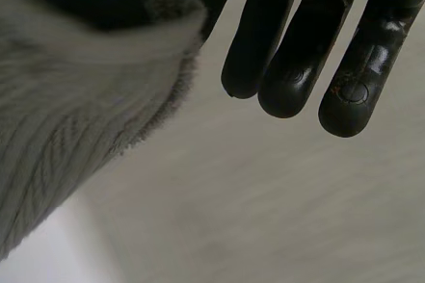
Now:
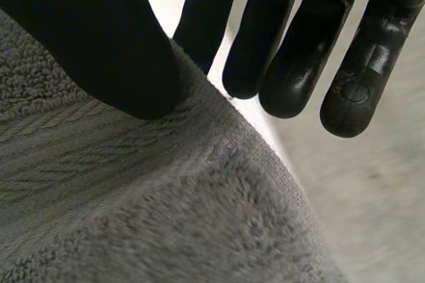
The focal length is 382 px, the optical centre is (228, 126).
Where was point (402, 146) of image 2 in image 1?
[218, 244]
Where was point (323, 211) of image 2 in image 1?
out of view
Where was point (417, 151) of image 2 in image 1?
[231, 248]
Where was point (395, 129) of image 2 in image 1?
[211, 228]
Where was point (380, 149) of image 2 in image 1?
[199, 248]
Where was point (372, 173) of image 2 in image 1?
[194, 272]
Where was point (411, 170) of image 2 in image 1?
[227, 266]
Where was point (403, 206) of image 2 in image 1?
out of view
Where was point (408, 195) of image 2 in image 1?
out of view
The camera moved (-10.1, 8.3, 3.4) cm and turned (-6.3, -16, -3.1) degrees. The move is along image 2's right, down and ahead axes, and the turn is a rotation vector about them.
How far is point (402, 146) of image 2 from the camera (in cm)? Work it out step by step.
In image 1: (218, 244)
Lens distortion: small
Corrected for the turn = (218, 244) rotated by (6.3, 16, 3.1) degrees = (320, 204)
Disparity in x = 320 - 402 = -82 px
Pixels from centre = 320 - 228 = 92 px
Depth = (focal length × move right - pixels from centre × move ahead) / disparity = (382 × (-10.1) - 92 × 3.4) / (-82) = (-3858.2 - 312.8) / (-82) = -4171 / (-82) = 50.9 cm
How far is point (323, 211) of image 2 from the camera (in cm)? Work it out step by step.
In image 1: out of view, so can't triangulate
Depth ≈ 55.1 cm
